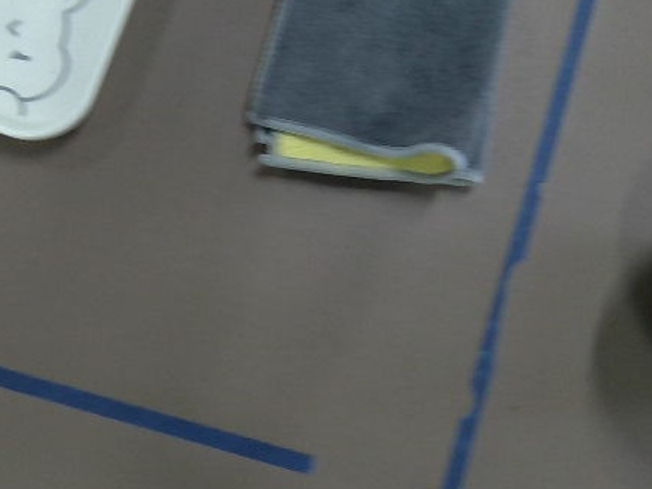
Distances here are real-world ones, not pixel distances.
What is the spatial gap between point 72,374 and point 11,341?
0.036 metres

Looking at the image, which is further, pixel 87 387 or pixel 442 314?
pixel 442 314

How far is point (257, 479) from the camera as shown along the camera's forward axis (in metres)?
0.349

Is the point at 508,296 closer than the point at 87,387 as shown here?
No

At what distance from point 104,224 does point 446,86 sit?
0.628 ft

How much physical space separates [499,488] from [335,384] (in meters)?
0.099

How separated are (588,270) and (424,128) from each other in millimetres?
118

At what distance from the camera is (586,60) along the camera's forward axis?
1.295 feet

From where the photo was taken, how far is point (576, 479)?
1.194 feet

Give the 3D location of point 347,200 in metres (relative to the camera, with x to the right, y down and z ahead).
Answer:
(0.011, -0.024, 0.372)

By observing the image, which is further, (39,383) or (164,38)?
(164,38)

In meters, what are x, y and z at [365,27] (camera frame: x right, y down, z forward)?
(0.020, -0.113, 0.368)

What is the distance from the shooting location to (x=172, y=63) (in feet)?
1.221

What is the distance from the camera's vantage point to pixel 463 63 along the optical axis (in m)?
0.367

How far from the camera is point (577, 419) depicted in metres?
0.368

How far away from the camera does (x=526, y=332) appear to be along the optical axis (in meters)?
0.372

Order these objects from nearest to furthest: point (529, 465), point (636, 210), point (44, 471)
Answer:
point (44, 471), point (529, 465), point (636, 210)

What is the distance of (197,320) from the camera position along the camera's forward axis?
35.6 cm

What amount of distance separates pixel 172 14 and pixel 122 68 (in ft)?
0.132

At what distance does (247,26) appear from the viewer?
0.379 metres

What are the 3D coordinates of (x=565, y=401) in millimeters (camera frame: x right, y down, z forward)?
(125, 82, 369)

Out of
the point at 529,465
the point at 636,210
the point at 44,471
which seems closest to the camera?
the point at 44,471
